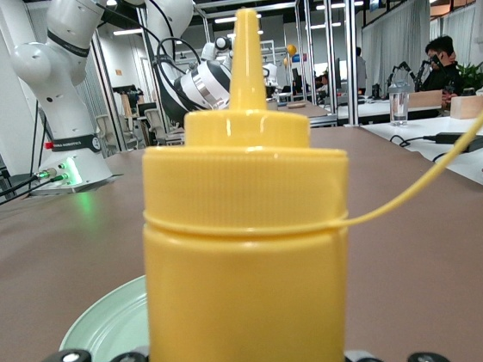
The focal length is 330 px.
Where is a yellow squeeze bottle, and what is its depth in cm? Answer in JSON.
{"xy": [245, 254], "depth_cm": 7.7}
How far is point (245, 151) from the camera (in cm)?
7.5
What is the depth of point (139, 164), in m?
1.263
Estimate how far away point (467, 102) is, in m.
1.496
